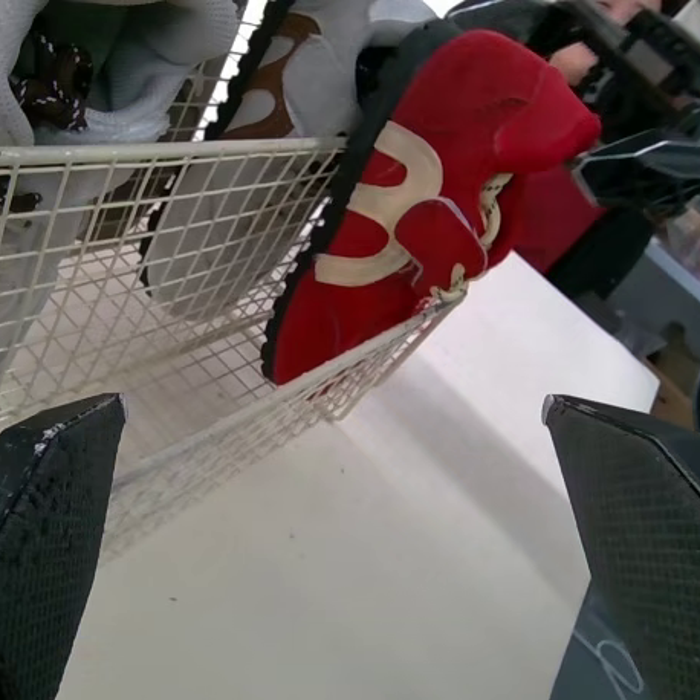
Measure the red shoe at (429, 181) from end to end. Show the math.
Physical span ≈ 15.5 cm
Endpoints: (275, 381), (529, 53)
Span in pixels = √((529 - 275)² + (381 - 53)²) = 415 px
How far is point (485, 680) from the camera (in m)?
0.28
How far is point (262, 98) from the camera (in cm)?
22.6
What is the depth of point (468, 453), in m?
0.40
